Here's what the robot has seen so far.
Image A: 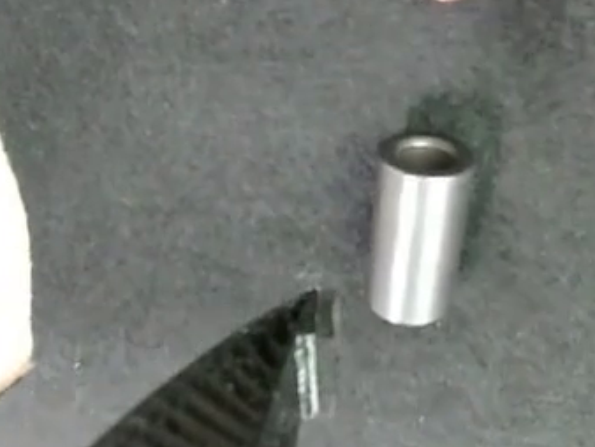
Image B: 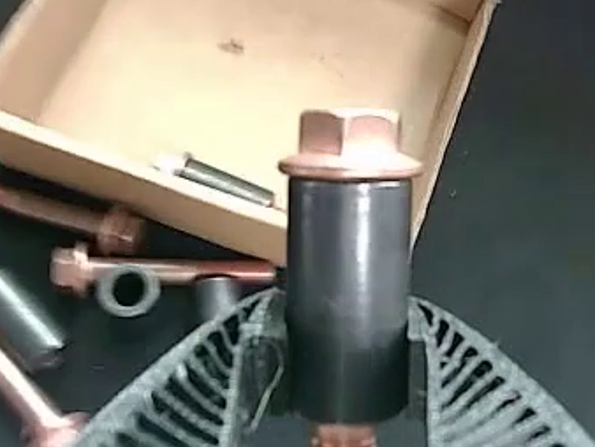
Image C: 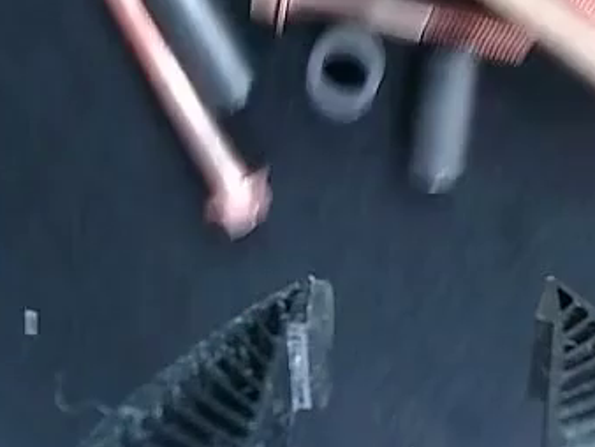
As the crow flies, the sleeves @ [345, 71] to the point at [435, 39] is 26 mm.
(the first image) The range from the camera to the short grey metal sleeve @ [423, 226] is 142 mm.
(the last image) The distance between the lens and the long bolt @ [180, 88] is 216 mm.
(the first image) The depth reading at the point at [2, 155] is 197 mm.
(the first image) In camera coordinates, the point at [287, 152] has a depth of 165 mm.
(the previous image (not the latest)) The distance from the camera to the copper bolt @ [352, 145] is 118 mm.
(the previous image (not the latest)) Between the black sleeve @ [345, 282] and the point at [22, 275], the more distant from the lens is the point at [22, 275].
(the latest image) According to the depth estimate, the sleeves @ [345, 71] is 208 mm from the camera.
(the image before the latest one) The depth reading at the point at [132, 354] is 287 mm.
